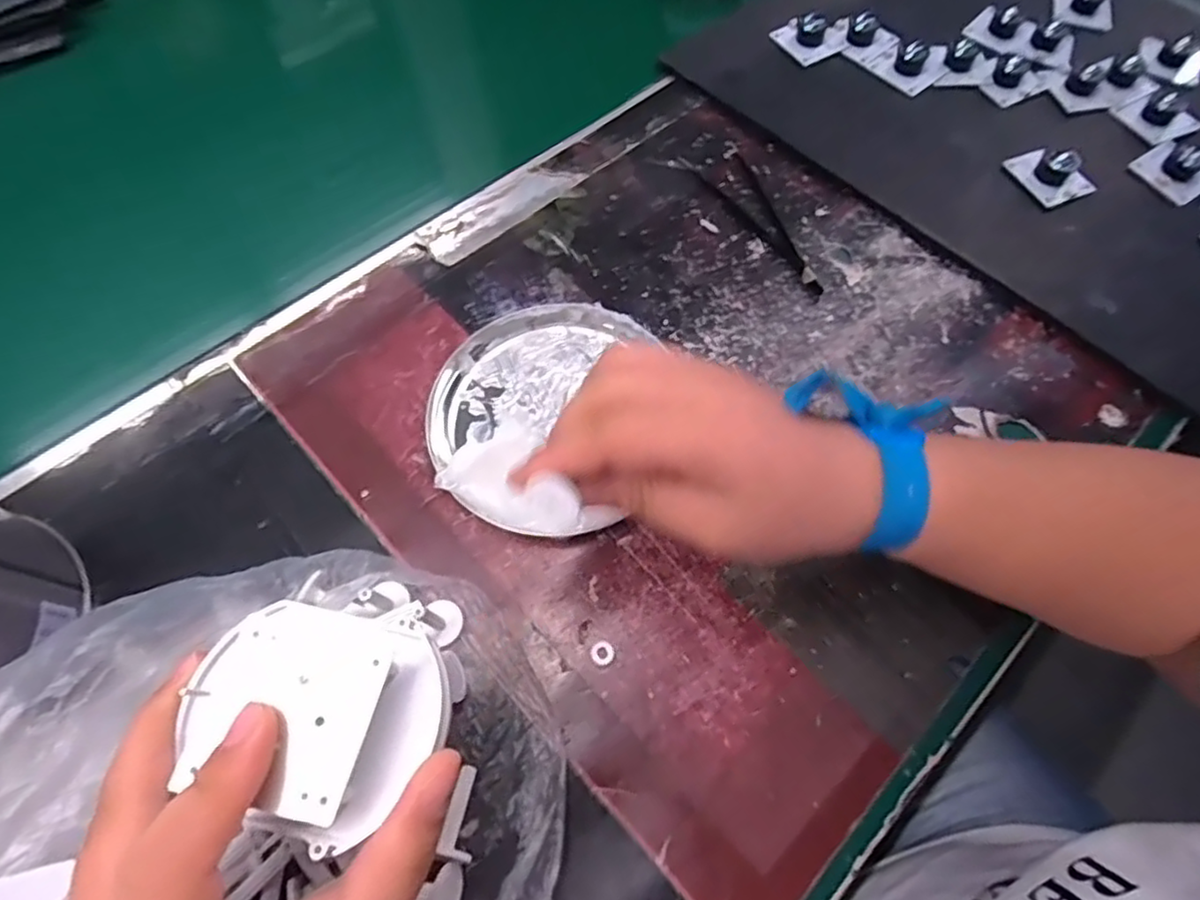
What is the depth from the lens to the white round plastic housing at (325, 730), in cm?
18.3
